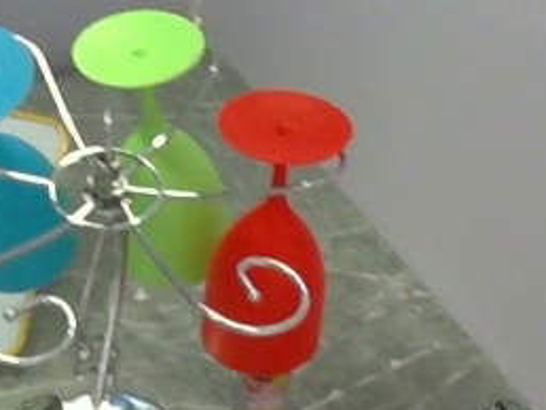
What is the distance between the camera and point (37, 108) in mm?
~959 mm
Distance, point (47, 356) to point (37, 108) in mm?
~365 mm
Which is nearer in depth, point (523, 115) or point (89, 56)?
point (89, 56)
